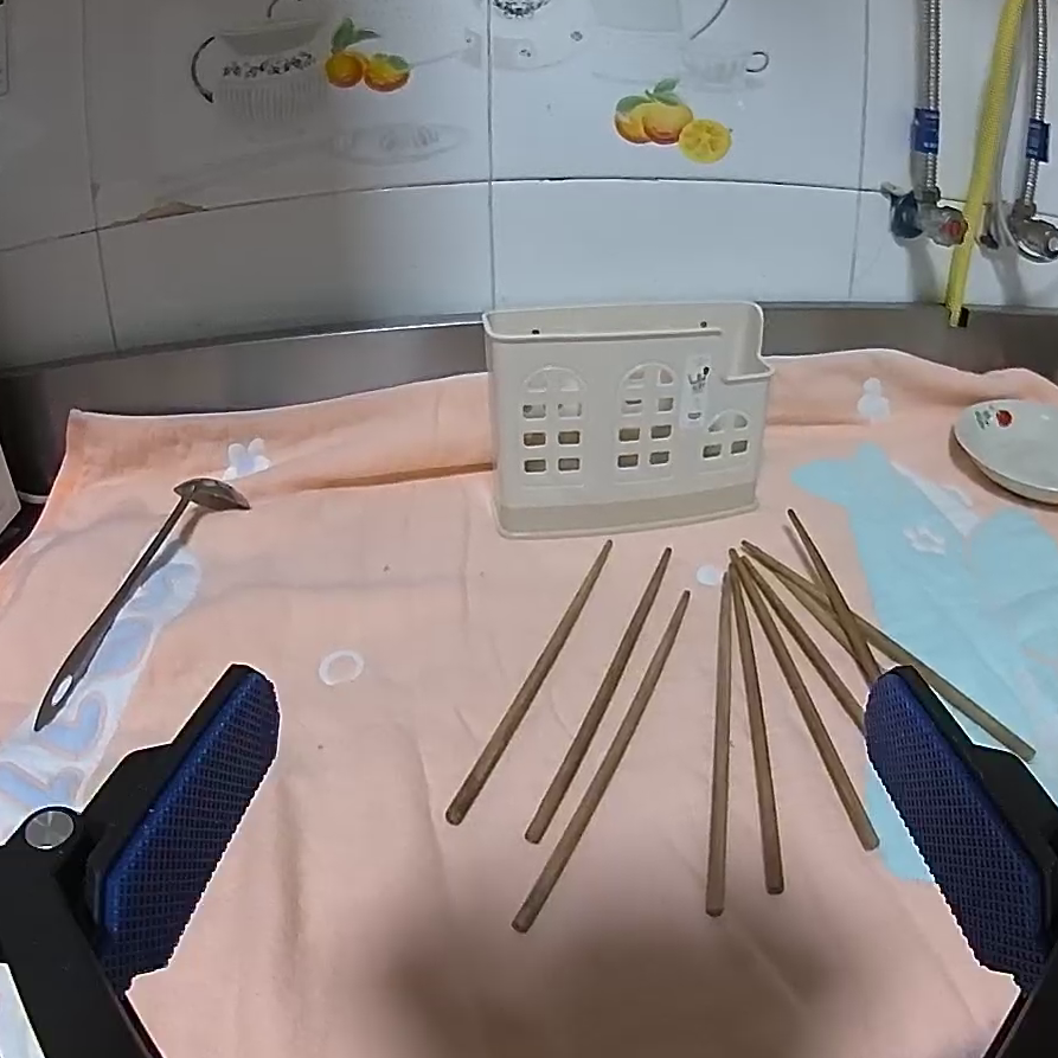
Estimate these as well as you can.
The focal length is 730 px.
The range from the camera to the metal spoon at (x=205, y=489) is 48 cm.
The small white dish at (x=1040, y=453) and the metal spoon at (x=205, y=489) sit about 72 cm from each other.
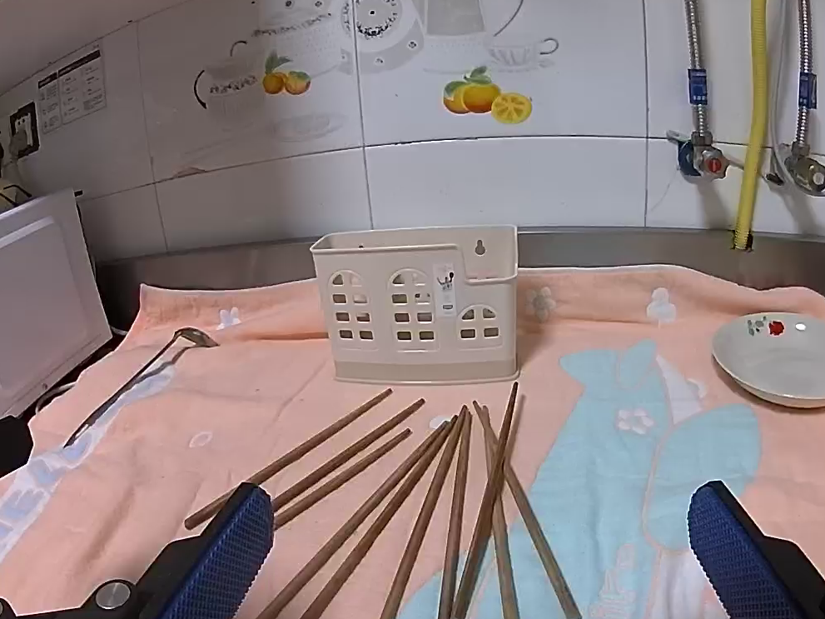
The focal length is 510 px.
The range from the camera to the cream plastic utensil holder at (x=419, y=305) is 48 cm.
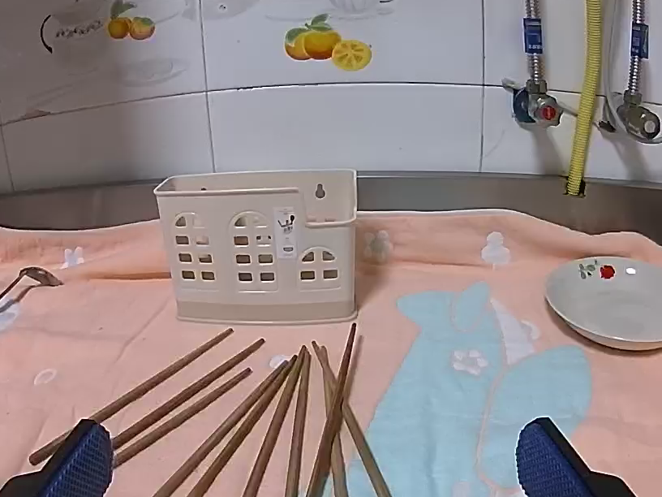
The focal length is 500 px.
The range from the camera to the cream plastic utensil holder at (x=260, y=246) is 48 cm.
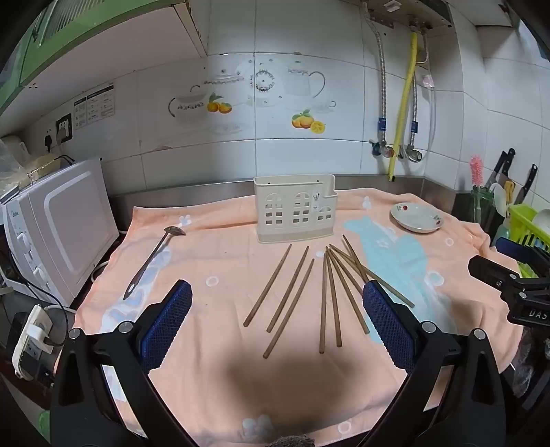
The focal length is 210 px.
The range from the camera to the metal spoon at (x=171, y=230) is 48 cm.
